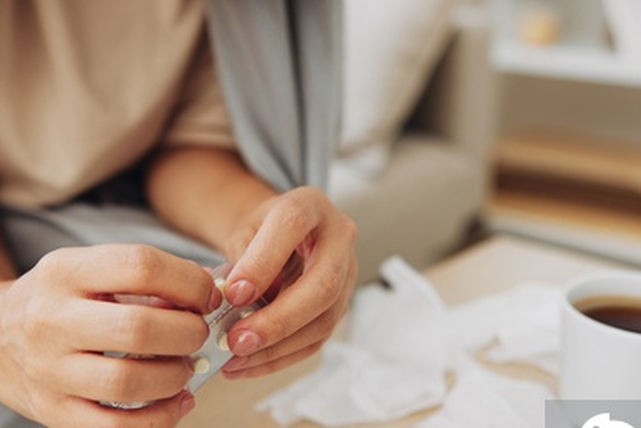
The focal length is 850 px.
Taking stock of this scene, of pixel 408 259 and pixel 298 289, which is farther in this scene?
pixel 408 259

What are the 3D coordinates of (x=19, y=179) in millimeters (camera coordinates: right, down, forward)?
(-257, -29, 711)

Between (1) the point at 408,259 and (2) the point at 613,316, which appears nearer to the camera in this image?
(2) the point at 613,316

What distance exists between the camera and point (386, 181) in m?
1.43

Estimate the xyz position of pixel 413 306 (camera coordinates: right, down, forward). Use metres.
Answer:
(0.07, 0.07, 0.67)

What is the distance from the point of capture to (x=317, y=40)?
757mm

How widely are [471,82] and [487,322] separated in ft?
3.30

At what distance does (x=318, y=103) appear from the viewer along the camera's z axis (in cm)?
76

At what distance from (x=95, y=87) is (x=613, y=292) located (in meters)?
0.44

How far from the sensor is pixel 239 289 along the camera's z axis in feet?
1.40

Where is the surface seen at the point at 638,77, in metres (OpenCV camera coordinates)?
(0.65, -0.28, 1.77)

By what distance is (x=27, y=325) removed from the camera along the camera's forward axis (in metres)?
0.41

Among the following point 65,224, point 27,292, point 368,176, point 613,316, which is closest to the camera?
point 27,292

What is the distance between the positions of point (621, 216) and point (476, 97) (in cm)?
57

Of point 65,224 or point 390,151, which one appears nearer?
point 65,224

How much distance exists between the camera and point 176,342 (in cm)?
38

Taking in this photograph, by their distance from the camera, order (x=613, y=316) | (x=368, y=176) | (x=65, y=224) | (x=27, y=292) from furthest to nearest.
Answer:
(x=368, y=176) > (x=65, y=224) > (x=613, y=316) > (x=27, y=292)

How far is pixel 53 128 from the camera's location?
0.69m

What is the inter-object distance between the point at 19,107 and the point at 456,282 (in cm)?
40

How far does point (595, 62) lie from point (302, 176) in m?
1.25

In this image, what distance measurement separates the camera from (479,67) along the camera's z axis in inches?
62.0

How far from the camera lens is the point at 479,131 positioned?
1642mm

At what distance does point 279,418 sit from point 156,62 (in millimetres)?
348
